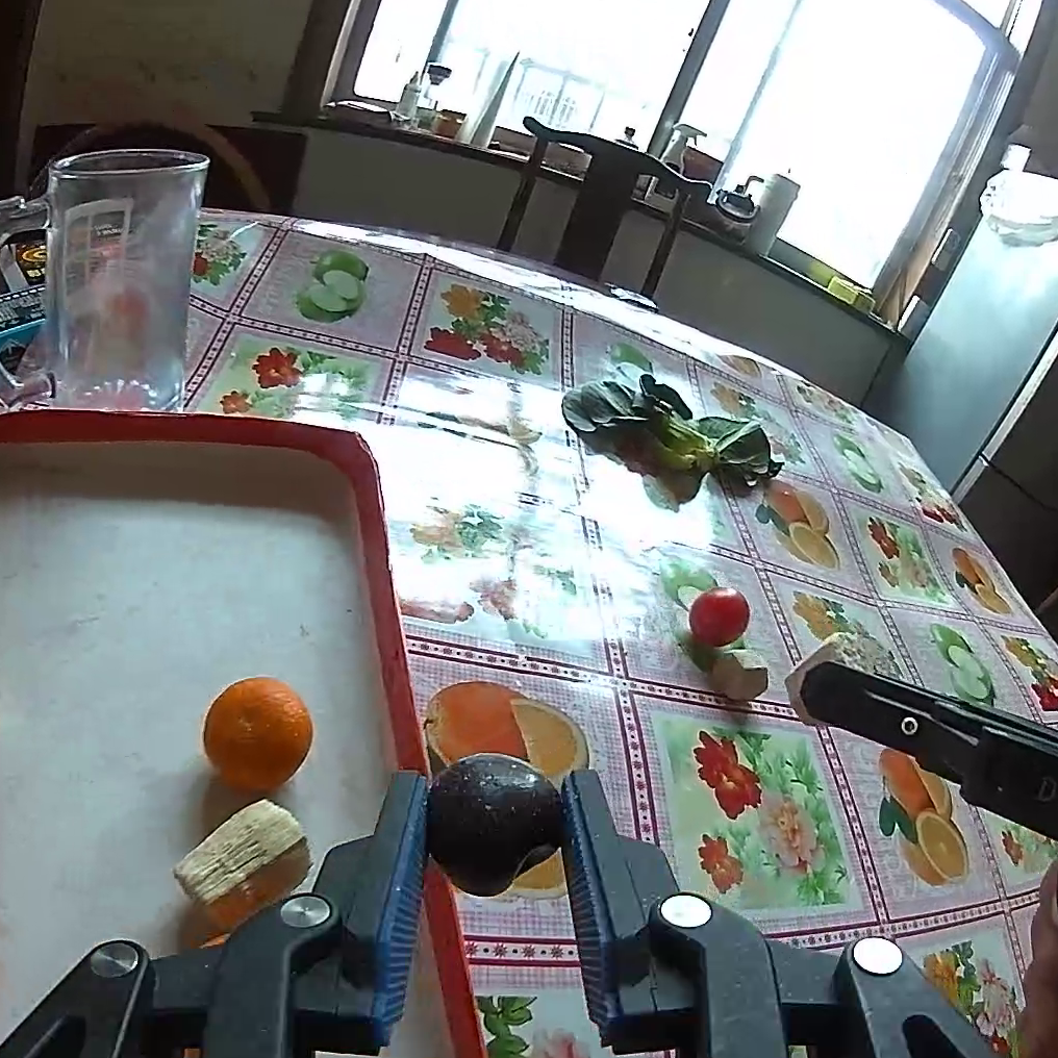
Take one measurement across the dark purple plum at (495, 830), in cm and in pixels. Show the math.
Actual size ≈ 2.8 cm
Edge pixels: (495, 754), (495, 895)
Apparent size = 895 - 754 = 141 px
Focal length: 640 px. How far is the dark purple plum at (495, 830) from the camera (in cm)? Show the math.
Depth = focal length × actual size / apparent size = 640 × 2.8 / 141 = 12.7 cm
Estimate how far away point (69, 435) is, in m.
0.25
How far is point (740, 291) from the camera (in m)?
1.46
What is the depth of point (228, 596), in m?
0.24
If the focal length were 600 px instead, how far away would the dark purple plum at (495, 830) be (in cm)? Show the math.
Depth = focal length × actual size / apparent size = 600 × 2.8 / 141 = 11.9 cm
